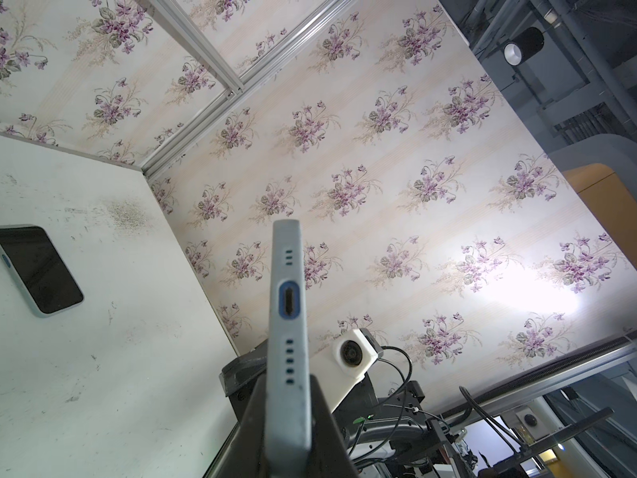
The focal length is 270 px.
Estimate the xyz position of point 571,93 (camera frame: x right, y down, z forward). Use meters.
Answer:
(1.881, -1.024, 2.248)

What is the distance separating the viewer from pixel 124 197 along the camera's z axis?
2.123ft

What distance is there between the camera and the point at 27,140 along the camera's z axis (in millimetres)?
498

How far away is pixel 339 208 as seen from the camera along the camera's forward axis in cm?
79.2

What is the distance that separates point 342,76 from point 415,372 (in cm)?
80.1

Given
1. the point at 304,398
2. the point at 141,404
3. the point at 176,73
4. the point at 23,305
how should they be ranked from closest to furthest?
the point at 304,398
the point at 23,305
the point at 141,404
the point at 176,73

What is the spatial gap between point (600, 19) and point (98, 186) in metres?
2.966

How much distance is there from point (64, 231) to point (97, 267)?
84mm

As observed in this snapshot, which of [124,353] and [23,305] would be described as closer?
[23,305]

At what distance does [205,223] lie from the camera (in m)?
0.839

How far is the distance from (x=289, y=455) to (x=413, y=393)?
516 millimetres

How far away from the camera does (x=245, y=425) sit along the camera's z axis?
0.069m

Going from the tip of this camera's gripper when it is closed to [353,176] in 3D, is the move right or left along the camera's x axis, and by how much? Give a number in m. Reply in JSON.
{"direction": "right", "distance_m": 0.107}

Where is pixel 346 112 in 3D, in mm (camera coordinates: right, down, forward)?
(76, -337, 775)

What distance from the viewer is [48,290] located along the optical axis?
14.91 inches

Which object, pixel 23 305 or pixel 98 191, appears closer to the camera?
pixel 23 305

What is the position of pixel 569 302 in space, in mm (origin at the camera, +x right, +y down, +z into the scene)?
(599, 144, 726)

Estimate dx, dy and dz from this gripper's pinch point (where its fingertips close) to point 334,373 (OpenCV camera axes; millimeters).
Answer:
(26, 70, 167)

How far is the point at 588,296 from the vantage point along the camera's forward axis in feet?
2.362

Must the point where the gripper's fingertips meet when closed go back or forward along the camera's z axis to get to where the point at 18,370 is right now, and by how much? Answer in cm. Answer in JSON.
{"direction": "forward", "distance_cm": 21.9}

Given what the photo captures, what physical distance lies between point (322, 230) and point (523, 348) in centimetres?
57.9

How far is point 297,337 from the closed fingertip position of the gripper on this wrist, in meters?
0.033

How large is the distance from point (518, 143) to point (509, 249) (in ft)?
0.812

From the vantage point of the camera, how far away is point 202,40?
0.555m

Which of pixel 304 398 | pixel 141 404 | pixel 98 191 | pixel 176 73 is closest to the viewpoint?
pixel 304 398

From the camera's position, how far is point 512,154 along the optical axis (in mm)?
733

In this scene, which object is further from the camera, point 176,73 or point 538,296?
point 538,296
